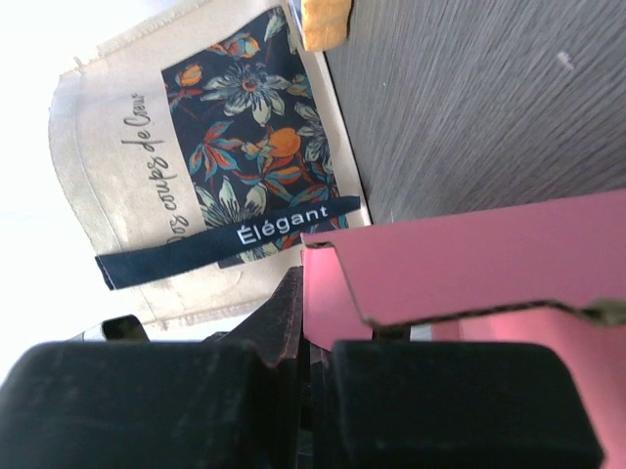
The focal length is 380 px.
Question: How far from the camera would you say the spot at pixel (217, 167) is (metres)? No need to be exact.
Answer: approx. 0.34 m

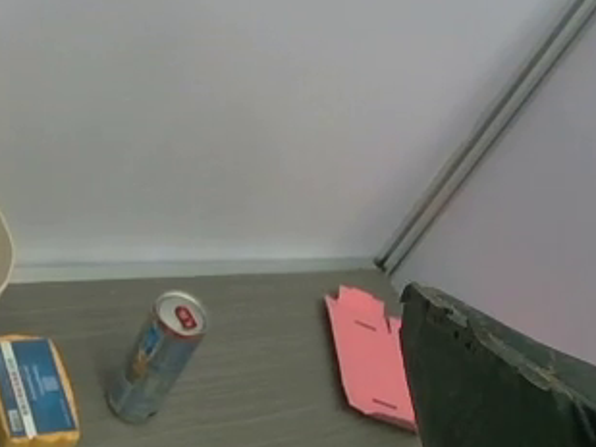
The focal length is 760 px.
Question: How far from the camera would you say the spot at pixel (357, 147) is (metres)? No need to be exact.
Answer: approx. 0.95 m

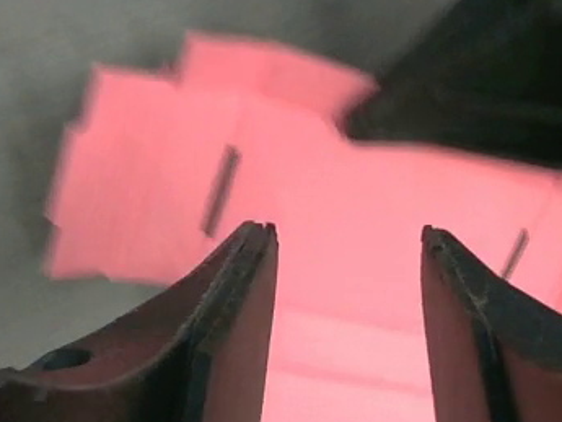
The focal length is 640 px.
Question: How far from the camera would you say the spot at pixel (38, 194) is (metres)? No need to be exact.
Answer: approx. 0.23 m

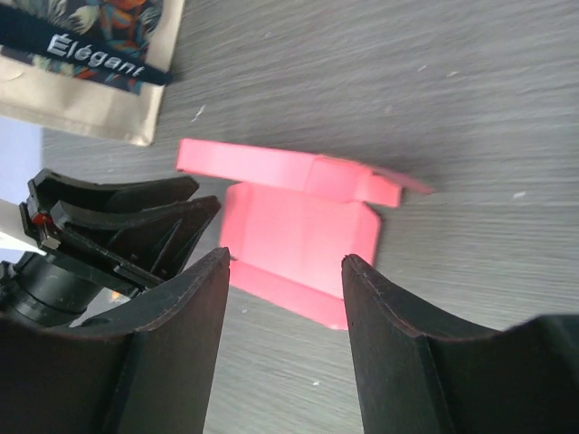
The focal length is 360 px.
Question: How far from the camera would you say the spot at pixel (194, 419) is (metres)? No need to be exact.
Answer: approx. 0.10 m

